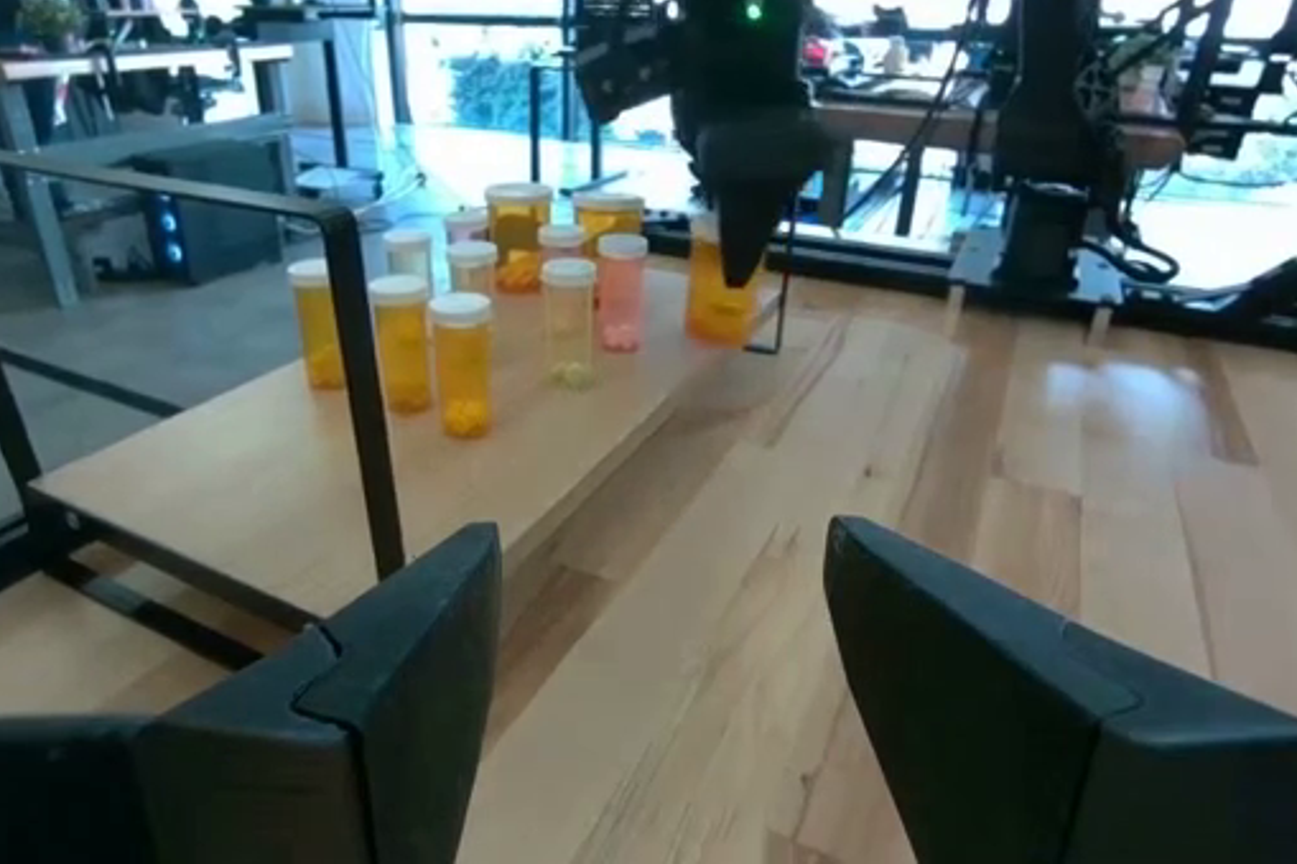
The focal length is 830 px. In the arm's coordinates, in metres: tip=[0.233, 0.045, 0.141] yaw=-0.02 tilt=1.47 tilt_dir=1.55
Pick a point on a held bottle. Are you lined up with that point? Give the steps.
Held bottle: pixel (719, 284)
Where the gripper would land if it went straight down: below the picture
Error right in the picture: about 0.068 m
Error up in the picture: about 0.373 m
Picture right, in the arm's axes = (cos(yaw), sin(yaw)) = (cos(-0.02), sin(-0.02)) = (1.000, -0.020)
Picture up, in the arm's axes = (-sin(yaw), cos(yaw)) = (0.020, 1.000)
Move = error right * picture right + error up * picture up = 0.068 * (1.000, -0.020) + 0.373 * (0.020, 1.000) = (0.075, 0.372) m
New position = tip + move = (0.233, 0.045) + (0.075, 0.372) = (0.308, 0.417) m
Distance to move = sqrt(0.075^2 + 0.372^2) = 0.379 m
Lined up (within 0.02 m)? 0.379 >= 0.02, so no
